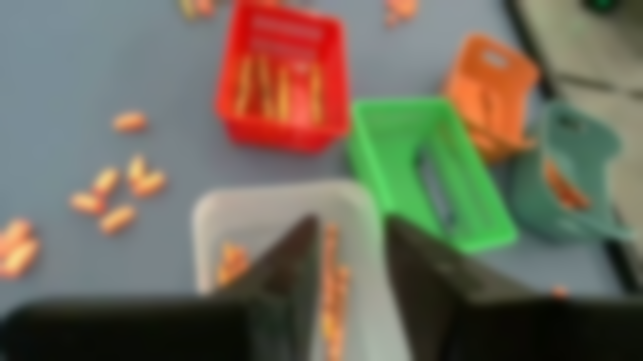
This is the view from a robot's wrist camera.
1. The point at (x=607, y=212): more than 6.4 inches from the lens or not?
yes
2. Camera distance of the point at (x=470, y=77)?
Approximately 17.4 inches.
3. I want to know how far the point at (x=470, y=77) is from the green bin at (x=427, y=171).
Close to 7.4 inches.
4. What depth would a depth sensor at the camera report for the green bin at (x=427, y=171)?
Somewhere near 13.5 inches.
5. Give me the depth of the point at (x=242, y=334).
Estimated at 1.4 inches.
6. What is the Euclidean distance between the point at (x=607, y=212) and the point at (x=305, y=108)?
My estimate is 13.4 inches.
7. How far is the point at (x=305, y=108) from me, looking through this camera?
I'd estimate 13.8 inches.
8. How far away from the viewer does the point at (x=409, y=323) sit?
The camera is 3.4 inches from the point at (x=409, y=323).
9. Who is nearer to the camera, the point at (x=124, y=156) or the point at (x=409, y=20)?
Closer: the point at (x=124, y=156)
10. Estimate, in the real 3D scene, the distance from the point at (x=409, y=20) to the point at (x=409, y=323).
Somewhere around 19.7 inches.
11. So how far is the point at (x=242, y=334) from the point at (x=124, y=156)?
Approximately 11.6 inches.
